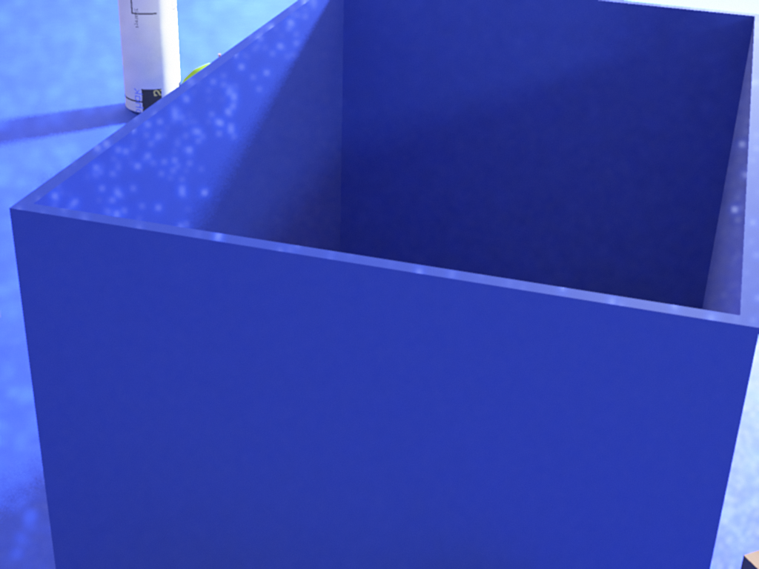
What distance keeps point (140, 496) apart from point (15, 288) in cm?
39.8

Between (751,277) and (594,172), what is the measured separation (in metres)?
0.37

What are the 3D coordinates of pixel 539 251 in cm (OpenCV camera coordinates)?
(10.6, -2.2, 79.1)

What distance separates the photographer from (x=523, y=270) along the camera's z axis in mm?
801

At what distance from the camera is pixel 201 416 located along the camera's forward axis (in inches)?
17.56

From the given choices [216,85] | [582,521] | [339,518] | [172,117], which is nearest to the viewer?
[582,521]

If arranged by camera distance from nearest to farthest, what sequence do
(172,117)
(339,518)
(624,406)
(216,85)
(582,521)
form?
(624,406) → (582,521) → (339,518) → (172,117) → (216,85)

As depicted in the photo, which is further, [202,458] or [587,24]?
[587,24]

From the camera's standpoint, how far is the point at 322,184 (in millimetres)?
771

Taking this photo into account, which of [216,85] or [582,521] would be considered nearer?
[582,521]

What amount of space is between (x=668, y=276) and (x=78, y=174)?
1.438 feet

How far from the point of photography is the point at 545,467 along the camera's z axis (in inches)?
16.24

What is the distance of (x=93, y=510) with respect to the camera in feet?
1.59

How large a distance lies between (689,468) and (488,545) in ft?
0.27

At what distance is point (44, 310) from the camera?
1.457 feet

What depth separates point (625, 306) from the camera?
37.6cm

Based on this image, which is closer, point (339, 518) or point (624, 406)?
point (624, 406)

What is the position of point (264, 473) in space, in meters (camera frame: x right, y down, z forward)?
(-0.043, 0.071, 0.450)

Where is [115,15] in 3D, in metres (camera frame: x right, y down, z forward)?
(-0.317, -0.323, 1.434)

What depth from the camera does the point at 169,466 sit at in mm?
462

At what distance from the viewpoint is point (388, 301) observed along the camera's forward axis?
40.0cm

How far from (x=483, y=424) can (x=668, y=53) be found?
37.6 centimetres

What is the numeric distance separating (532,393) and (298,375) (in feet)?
0.28
